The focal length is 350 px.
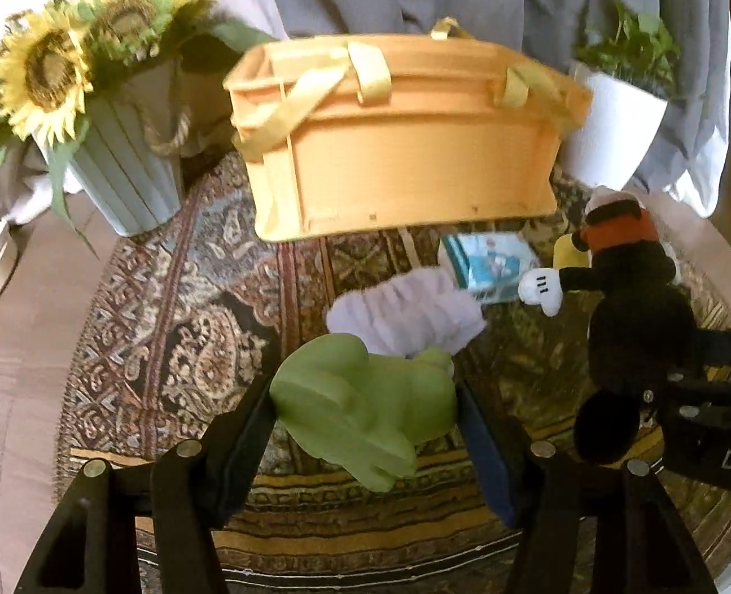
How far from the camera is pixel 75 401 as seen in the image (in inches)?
7.39

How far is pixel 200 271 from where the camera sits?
0.271 meters

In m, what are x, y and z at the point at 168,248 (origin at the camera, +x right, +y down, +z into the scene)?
(-0.187, -0.045, 0.290)

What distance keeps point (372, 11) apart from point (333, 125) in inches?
9.16

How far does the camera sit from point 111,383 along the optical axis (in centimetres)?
20.0

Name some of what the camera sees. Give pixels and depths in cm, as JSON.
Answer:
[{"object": "basket", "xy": [403, 164], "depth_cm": 25.7}, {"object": "frog", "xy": [364, 406], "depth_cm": 8.9}]

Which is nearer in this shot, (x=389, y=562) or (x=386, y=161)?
(x=389, y=562)

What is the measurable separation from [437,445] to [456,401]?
0.318ft

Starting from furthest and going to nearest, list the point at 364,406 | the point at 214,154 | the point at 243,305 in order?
the point at 214,154, the point at 243,305, the point at 364,406

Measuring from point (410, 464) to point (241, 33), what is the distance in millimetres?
400

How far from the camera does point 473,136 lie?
0.242 m

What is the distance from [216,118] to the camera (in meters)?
0.400

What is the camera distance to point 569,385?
0.664 feet

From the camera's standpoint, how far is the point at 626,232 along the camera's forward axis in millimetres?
133

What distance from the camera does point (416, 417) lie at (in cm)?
9.6

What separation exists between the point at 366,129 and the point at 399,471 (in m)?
0.218

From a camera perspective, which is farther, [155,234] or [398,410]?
[155,234]

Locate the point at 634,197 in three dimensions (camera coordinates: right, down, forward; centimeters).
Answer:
(14.0, -5.1, 13.5)
